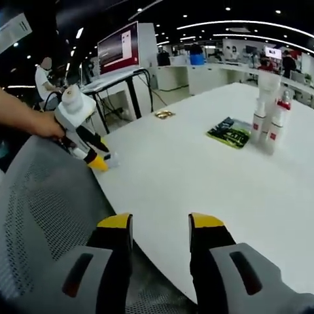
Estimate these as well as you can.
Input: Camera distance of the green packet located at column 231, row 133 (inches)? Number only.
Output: 14.2
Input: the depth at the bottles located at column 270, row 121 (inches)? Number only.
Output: 9.6
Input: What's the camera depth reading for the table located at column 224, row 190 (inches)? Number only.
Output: 9.2
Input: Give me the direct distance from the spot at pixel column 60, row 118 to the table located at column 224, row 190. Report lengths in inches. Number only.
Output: 13.4
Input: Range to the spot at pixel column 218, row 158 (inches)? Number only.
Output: 11.8
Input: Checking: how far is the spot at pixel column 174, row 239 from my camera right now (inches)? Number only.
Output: 7.2
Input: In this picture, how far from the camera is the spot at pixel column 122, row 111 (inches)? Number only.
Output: 83.7
